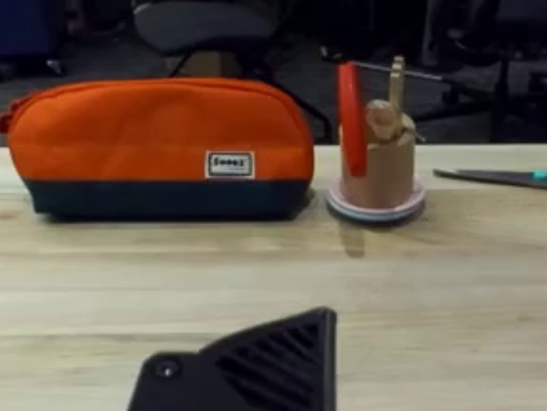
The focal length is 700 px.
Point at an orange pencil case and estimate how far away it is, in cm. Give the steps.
Pixel: (163, 148)
Endpoints: (10, 149), (312, 149)
Apparent size = 312 - 10 = 302 px
Actual size ≈ 23.0 cm
Depth = focal length · actual size / apparent size = 700 · 23.0 / 302 = 53.3 cm
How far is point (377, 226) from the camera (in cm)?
54.7
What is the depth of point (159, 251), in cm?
51.8
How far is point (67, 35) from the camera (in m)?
3.681
